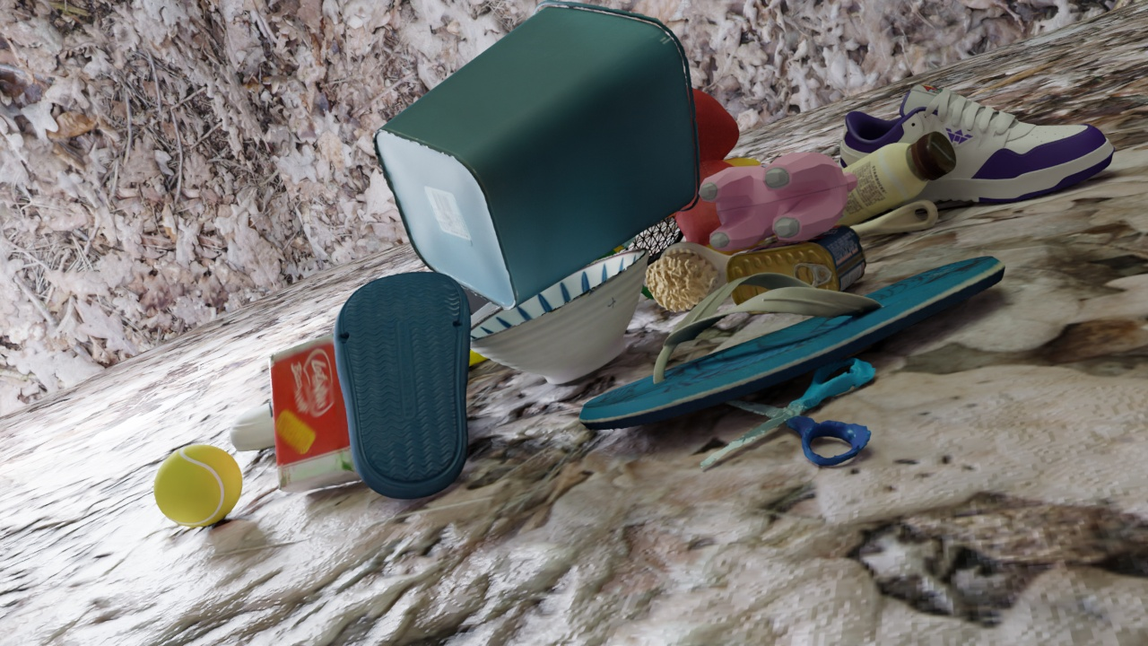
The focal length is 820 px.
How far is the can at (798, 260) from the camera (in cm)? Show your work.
Edge pixels: (732, 292), (865, 257)
Physical span across the view ~ 11.3 cm
Span in the image = sqrt((865 - 732)**2 + (292 - 257)**2) = 138 px
Distance from the camera = focal length * physical span / span in the image = 820 * 11.3 / 138 = 67.1 cm
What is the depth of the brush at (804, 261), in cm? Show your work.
Edge pixels: (646, 276), (931, 226)
Physical span across the view ~ 27.0 cm
Span in the image = sqrt((931 - 646)**2 + (276 - 226)**2) = 289 px
Distance from the camera = focal length * physical span / span in the image = 820 * 27.0 / 289 = 76.6 cm
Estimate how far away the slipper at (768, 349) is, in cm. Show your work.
Edge pixels: (586, 427), (1003, 269)
Physical span across the view ~ 28.9 cm
Span in the image = sqrt((1003 - 586)**2 + (427 - 269)**2) = 446 px
Distance from the camera = focal length * physical span / span in the image = 820 * 28.9 / 446 = 53.1 cm
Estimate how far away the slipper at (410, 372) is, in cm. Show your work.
Edge pixels: (405, 272), (404, 500)
Physical span across the view ~ 17.1 cm
Span in the image = sqrt((405 - 404)**2 + (500 - 272)**2) = 228 px
Distance from the camera = focal length * physical span / span in the image = 820 * 17.1 / 228 = 61.5 cm
